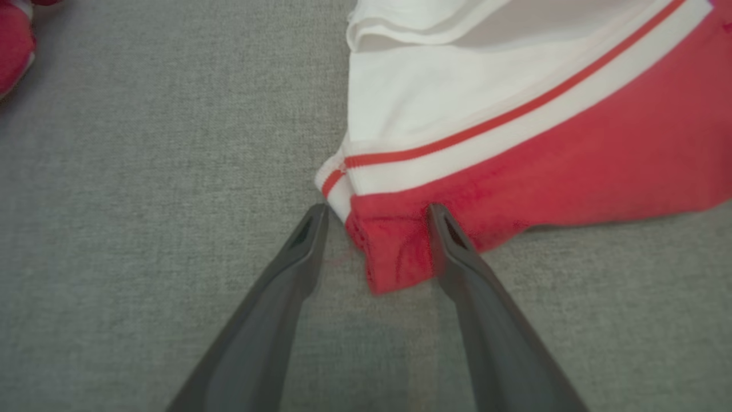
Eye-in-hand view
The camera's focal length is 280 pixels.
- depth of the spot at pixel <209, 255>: 4 inches
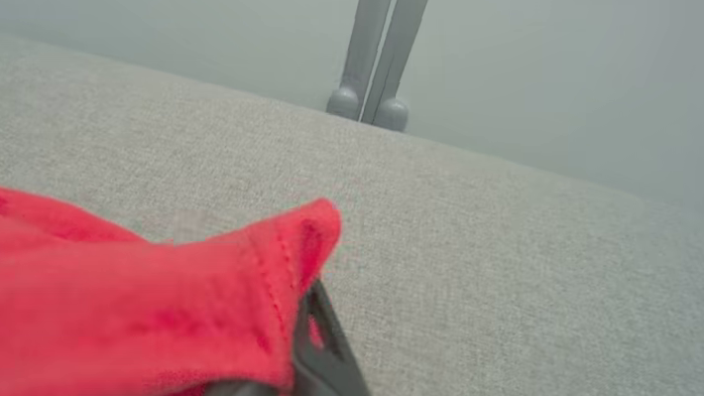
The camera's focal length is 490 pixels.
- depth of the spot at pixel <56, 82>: 13 inches
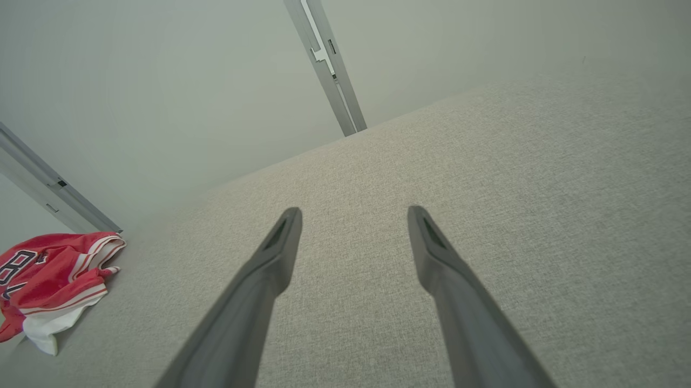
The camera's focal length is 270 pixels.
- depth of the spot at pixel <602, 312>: 6 inches
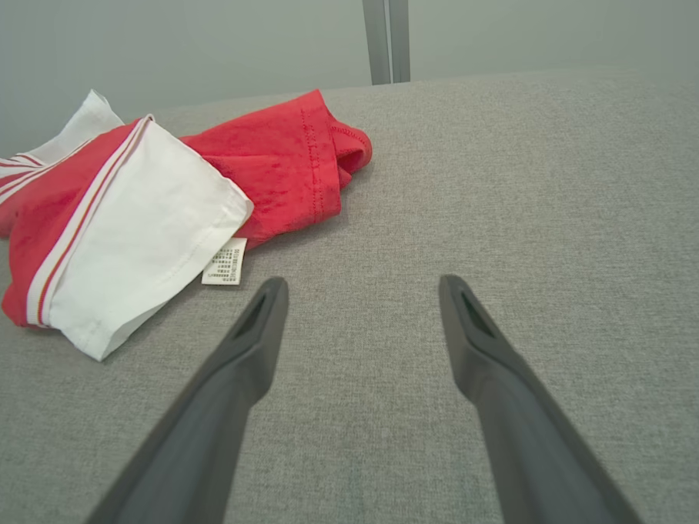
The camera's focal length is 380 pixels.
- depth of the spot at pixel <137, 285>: 9 inches
